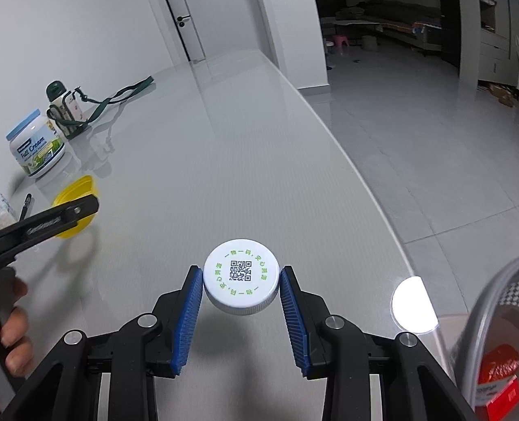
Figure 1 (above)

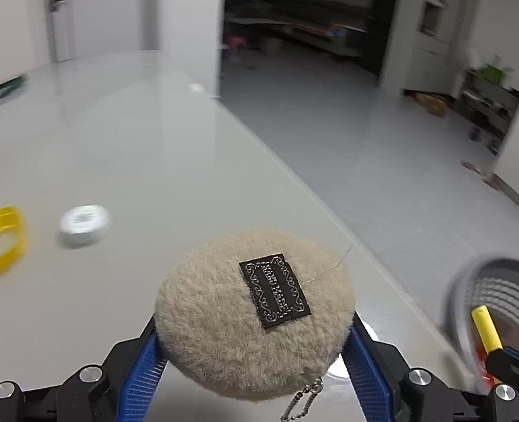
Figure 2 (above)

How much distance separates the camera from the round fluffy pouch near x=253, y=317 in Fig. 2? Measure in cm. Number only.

9.3

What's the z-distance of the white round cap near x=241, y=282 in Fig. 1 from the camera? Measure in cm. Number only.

11.3

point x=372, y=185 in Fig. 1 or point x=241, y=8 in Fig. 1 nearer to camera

point x=372, y=185 in Fig. 1

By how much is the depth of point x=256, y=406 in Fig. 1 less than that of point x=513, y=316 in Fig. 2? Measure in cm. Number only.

21.8

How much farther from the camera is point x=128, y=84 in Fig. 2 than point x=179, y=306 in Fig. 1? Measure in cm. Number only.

48.3

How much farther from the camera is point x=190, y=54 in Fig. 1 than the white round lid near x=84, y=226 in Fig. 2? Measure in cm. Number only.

181.3

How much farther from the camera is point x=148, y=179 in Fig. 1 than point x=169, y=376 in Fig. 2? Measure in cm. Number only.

14.6

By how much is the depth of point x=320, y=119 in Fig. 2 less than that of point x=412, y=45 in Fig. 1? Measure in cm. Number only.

70.0

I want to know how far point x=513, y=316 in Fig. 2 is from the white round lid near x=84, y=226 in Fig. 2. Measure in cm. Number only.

56.4

